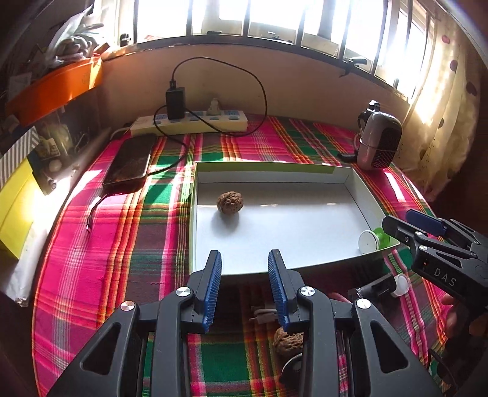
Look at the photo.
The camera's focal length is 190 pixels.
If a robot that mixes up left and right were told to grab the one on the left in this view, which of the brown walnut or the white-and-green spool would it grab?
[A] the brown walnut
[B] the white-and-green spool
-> B
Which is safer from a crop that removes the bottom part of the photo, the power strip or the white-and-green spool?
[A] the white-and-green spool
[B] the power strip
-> B
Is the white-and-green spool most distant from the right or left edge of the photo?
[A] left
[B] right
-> A
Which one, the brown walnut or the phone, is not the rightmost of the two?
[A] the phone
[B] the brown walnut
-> A
